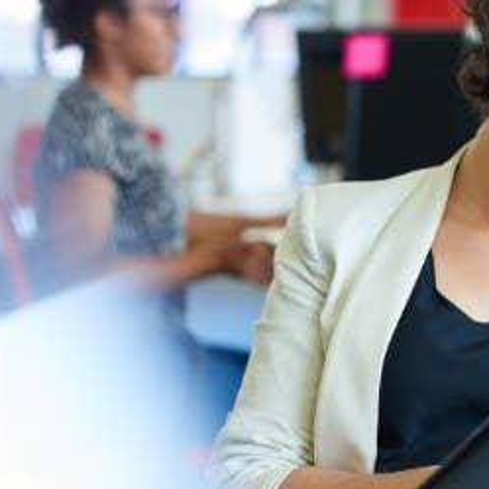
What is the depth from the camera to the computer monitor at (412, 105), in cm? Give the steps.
Edge pixels: (403, 30), (403, 173)
True size across the view ≈ 26.2 cm
Apparent size = 173 - 30 = 143 px
Focal length ≈ 1580 px
Distance from the camera = focal length × true size / apparent size = 1580 × 26.2 / 143 = 289.5 cm
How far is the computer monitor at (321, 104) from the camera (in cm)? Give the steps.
Edge pixels: (321, 30), (321, 163)
True size across the view ≈ 30.2 cm
Apparent size = 163 - 30 = 133 px
Distance from the camera = focal length × true size / apparent size = 1580 × 30.2 / 133 = 358.8 cm
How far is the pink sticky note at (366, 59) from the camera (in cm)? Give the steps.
Edge pixels: (341, 55), (390, 55)
True size across the view ≈ 9.2 cm
Apparent size = 390 - 341 = 49 px
Distance from the camera = focal length × true size / apparent size = 1580 × 9.2 / 49 = 296.7 cm
